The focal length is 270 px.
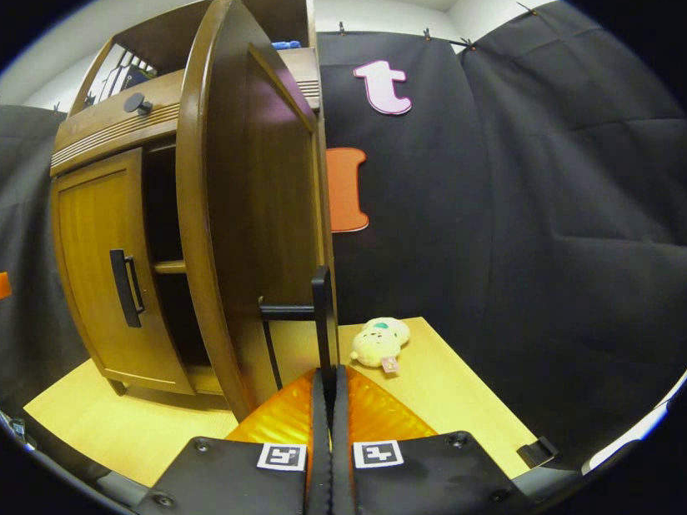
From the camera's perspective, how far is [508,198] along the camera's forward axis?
0.832 m

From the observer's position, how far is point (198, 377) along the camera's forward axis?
0.444m

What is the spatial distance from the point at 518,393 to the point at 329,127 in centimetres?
135.2

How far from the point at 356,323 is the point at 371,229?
422mm

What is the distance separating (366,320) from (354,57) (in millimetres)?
1201

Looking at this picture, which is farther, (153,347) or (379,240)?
(379,240)

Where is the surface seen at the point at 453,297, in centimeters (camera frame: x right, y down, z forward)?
(44.1, 17.9, 99.6)

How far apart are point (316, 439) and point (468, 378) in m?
0.655

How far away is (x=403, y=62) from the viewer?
791 mm

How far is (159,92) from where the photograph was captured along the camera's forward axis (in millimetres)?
284

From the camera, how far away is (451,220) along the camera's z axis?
3.066 ft

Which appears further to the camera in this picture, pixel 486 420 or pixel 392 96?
pixel 392 96

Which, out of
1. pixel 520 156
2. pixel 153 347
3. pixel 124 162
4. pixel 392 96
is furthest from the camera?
pixel 392 96

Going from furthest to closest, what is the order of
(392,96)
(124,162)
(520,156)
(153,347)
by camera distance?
(392,96), (520,156), (153,347), (124,162)

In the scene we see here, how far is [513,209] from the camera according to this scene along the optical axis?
82.1 centimetres

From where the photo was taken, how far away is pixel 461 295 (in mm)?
994

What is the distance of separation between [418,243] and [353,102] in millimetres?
638

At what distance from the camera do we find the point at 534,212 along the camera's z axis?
736 mm

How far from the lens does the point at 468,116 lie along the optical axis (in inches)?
33.32

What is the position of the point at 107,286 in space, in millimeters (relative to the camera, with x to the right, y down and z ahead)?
(-431, 62, 344)

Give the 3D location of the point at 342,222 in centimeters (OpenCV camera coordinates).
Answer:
(-0.3, -14.0, 92.5)

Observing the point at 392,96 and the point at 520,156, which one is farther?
the point at 392,96

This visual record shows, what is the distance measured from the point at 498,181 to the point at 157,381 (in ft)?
4.110
